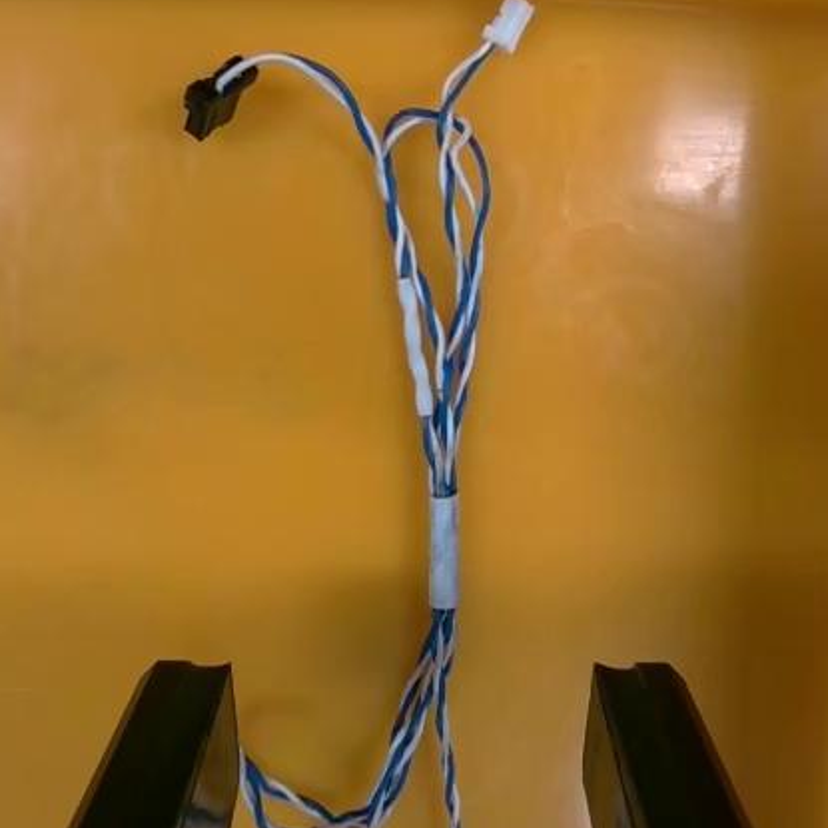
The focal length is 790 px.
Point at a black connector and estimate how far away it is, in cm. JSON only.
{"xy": [202, 102], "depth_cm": 11.5}
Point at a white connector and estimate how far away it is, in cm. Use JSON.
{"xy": [515, 14], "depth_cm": 12.3}
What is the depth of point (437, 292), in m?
0.131
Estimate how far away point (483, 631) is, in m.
0.140
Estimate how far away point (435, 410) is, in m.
0.132
